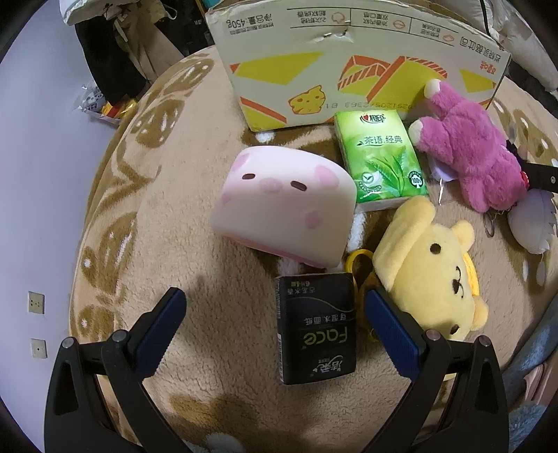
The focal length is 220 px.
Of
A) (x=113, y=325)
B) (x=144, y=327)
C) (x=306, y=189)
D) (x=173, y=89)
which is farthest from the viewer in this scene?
(x=173, y=89)

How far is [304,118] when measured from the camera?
0.518 feet

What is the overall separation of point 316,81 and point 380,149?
6.4cm

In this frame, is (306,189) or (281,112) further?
(281,112)

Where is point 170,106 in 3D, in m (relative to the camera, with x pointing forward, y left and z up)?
(0.246, 0.153, 0.174)

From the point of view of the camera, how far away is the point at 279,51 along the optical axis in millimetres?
99

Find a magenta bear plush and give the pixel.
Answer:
[470,156]

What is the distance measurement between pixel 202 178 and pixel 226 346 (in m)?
0.14

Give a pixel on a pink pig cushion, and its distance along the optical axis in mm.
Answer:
[284,204], 96 mm

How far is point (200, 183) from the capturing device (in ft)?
0.57

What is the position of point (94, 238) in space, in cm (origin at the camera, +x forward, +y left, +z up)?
(19.5, 22.4, -1.4)

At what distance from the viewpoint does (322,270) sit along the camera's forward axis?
0.446 ft

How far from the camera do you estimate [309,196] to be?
0.314ft

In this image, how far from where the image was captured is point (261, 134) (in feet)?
0.58

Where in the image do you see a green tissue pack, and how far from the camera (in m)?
(379, 160), 0.122 m

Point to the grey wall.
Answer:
(35, 174)

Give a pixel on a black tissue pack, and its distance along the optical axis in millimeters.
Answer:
(316, 326), 105 millimeters

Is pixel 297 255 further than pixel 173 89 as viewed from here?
No

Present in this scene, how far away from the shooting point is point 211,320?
5.34 inches

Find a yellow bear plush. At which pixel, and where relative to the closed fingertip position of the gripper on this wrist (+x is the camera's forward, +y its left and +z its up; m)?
[430,275], offset (-0.044, -0.079, 0.010)

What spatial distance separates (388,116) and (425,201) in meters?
0.07

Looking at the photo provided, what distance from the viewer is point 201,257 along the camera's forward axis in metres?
0.15

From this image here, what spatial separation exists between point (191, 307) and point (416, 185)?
17.5 cm
